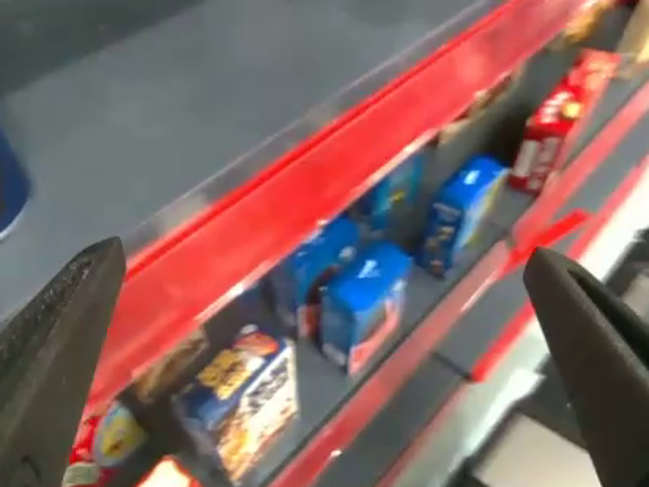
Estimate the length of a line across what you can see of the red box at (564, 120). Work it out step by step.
Real size ≈ 6.2 cm
Edges: (541, 106), (579, 129)
Size in the image = √((579 − 541)² + (129 − 106)²) = 44 px
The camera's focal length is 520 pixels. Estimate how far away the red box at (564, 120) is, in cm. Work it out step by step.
Depth = focal length × real size ÷ size in the image = 520 × 6.2 ÷ 44 = 73.3 cm
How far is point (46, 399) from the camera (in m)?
0.086
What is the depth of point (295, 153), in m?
0.233
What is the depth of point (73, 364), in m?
0.097
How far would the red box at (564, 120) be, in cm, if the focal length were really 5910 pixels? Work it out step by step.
Depth = focal length × real size ÷ size in the image = 5910 × 6.2 ÷ 44 = 832.8 cm
